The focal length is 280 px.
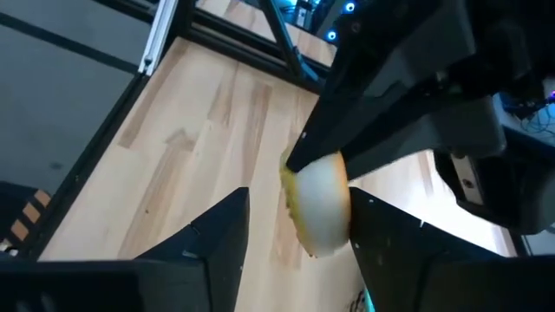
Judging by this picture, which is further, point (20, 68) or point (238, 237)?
point (20, 68)

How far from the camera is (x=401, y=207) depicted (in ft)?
1.59

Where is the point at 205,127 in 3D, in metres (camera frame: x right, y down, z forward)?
(-0.102, -0.039, 0.412)

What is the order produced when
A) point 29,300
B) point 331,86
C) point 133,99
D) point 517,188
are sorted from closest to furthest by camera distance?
point 29,300
point 331,86
point 517,188
point 133,99

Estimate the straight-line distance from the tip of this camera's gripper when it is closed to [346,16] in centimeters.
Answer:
8.1

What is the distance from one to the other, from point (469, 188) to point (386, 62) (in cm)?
10.3

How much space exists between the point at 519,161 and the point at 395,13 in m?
0.10

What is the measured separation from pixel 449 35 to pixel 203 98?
389 millimetres

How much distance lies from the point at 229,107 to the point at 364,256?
38.4cm

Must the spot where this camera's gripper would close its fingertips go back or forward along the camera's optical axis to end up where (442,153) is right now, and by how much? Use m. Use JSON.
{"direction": "forward", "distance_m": 0.051}

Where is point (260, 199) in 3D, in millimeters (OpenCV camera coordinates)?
(-21, 62, 388)

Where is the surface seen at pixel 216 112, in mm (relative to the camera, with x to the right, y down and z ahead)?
(-91, -65, 434)

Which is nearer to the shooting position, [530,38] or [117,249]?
[530,38]

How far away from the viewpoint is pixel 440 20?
0.09 meters

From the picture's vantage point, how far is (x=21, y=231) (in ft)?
0.88

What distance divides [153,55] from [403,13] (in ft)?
1.31

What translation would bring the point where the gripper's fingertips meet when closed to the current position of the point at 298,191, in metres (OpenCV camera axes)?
(-0.003, -0.005, -0.011)

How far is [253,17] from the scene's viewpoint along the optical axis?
1.881 feet

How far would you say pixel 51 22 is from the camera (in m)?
0.40

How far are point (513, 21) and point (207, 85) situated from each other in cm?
41.0

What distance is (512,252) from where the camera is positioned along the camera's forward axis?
0.54 metres

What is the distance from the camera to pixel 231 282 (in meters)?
0.08

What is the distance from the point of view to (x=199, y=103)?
429mm

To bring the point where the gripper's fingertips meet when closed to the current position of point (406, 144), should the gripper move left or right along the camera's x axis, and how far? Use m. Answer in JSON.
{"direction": "right", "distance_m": 0.038}

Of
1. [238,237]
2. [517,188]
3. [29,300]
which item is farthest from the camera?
[517,188]

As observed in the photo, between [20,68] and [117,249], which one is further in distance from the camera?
[20,68]

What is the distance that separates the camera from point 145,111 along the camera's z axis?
38.6 centimetres
